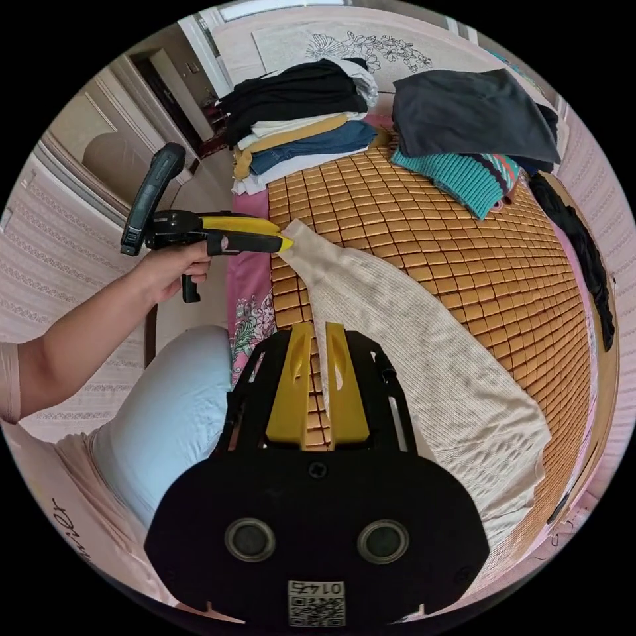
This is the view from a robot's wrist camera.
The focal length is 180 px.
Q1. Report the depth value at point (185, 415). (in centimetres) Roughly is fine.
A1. Looks like 22 cm.

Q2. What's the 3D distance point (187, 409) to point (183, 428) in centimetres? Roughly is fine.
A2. It comes to 3 cm.

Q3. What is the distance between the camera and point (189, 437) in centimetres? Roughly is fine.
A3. 21 cm.

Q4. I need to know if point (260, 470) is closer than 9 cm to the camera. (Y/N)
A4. Y

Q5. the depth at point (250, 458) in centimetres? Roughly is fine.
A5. Approximately 5 cm.

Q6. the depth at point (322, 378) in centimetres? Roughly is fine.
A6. Point (322, 378) sits about 24 cm away.

